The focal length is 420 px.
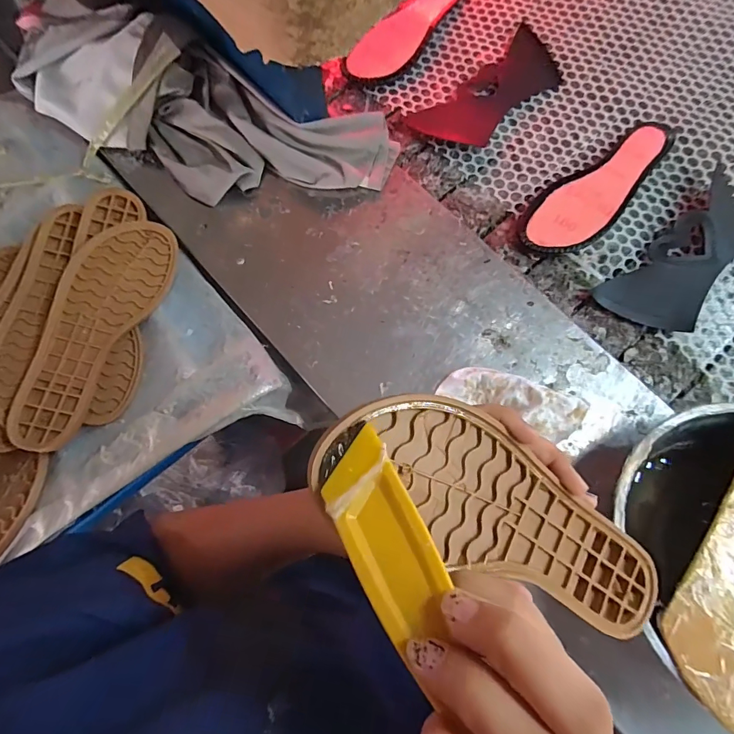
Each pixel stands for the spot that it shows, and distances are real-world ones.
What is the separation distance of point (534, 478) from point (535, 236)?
314 millimetres

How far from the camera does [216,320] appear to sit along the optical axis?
42.2 centimetres

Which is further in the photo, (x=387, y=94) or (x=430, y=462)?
(x=387, y=94)

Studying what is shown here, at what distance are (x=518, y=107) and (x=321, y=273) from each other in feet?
1.091

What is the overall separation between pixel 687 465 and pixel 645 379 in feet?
0.347

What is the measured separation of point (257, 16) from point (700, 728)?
66.7 centimetres

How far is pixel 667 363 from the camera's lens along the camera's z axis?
428 mm

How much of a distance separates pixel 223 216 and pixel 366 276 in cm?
17.3

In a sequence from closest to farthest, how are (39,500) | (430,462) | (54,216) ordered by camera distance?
(430,462)
(39,500)
(54,216)

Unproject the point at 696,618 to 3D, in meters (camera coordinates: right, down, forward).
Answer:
(0.223, 0.170, 0.281)

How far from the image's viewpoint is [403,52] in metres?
0.523

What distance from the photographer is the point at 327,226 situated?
1.472 ft

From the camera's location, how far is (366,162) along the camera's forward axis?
0.462 metres

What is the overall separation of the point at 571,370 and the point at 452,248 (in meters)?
0.171

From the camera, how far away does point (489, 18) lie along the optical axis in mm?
552

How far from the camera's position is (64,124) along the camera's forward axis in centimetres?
47.0

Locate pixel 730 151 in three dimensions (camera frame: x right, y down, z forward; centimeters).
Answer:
(42.3, -25.0, 48.4)

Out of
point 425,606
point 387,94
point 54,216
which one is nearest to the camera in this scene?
point 425,606

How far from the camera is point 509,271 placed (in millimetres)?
430

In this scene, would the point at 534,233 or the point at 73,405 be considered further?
the point at 534,233

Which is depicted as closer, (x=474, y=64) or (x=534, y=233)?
(x=534, y=233)

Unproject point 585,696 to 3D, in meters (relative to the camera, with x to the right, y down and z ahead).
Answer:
(0.063, 0.095, 0.120)

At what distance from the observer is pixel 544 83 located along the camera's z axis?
1.708 ft
